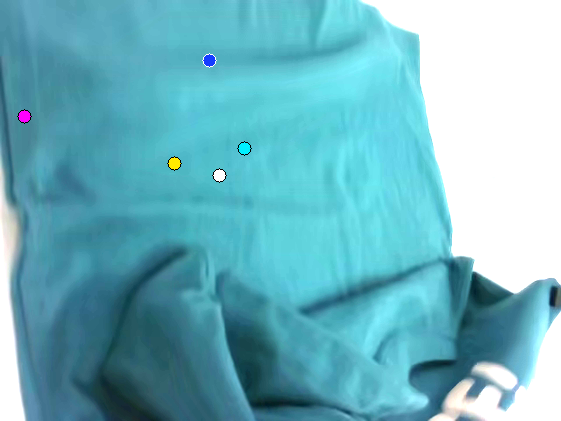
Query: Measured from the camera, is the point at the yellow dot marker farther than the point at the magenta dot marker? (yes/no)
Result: Yes.
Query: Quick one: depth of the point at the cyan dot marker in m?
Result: Around 0.335 meters.
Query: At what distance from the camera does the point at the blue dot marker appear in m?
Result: Around 0.321 meters.
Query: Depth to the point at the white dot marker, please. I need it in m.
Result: Around 0.313 meters.
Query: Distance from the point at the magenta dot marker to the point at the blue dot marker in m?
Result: Around 0.129 meters.
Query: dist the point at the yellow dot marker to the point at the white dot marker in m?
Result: Around 0.036 meters.
